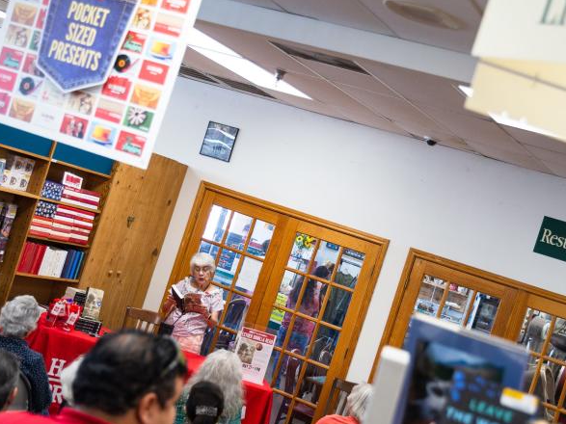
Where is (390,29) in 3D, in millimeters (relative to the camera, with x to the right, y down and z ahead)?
(633, -1080, 4859)

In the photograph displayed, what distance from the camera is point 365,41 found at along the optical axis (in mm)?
5076

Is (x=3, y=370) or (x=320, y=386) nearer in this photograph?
(x=3, y=370)

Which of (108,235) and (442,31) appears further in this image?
(108,235)

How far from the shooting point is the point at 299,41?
532cm

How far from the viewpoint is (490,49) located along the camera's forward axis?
1.84m

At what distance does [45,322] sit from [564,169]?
177 inches

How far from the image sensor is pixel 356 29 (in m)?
5.10

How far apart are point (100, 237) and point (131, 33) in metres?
4.77

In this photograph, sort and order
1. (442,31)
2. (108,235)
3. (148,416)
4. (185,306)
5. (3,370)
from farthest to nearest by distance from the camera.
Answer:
(108,235) > (185,306) > (442,31) > (3,370) > (148,416)

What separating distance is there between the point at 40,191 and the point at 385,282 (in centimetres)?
346

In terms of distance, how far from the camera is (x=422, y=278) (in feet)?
27.2

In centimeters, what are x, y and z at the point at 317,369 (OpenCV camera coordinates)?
(36, 164, 860)

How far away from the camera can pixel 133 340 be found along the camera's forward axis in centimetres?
197

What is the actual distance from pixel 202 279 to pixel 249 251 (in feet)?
5.64

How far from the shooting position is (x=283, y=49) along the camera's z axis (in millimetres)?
5902

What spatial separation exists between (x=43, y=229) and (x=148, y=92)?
13.8 ft

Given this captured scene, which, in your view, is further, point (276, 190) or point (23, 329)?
point (276, 190)

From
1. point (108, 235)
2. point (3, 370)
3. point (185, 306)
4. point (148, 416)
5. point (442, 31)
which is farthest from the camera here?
point (108, 235)

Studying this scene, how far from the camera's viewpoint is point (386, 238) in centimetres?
849

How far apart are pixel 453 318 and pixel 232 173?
2.92 metres

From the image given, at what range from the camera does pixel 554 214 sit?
25.6 ft

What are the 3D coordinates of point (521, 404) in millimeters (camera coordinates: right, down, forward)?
(549, 444, 1878)
